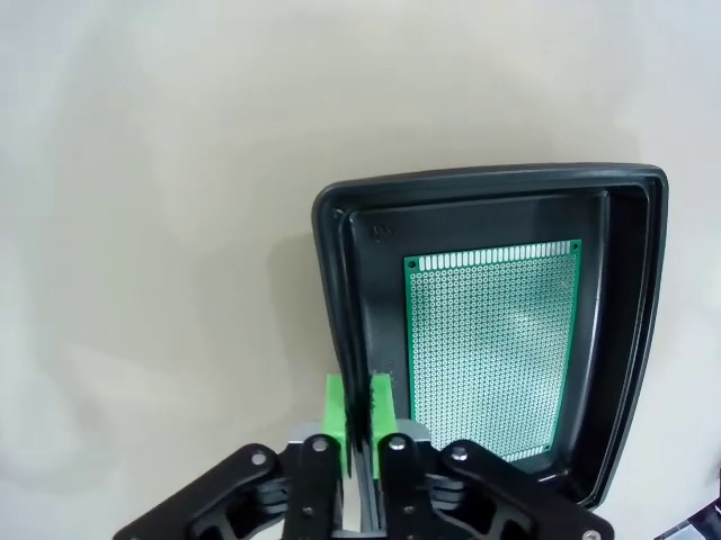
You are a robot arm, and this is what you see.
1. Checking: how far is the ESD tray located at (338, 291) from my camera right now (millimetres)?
The ESD tray located at (338, 291) lies at roughly 119 millimetres from the camera.
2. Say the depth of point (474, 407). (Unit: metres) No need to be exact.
In this image, the depth of point (474, 407) is roughly 0.18 metres.
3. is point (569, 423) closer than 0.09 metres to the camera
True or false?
false
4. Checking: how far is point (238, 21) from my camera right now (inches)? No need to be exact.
Point (238, 21) lies at roughly 5 inches from the camera.
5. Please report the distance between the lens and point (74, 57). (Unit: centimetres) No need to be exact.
Measured from the camera, point (74, 57) is 11 centimetres away.
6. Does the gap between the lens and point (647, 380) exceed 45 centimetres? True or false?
false
